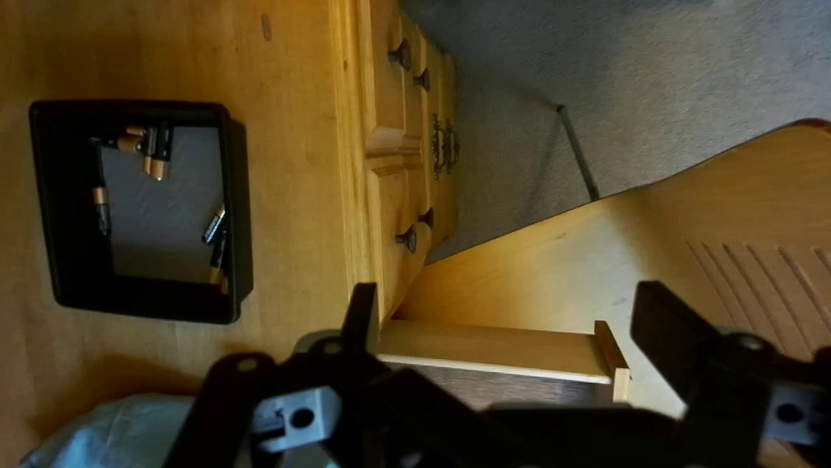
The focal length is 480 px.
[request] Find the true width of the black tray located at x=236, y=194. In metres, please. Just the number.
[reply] 0.170
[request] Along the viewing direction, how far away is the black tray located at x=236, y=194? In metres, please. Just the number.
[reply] 0.375
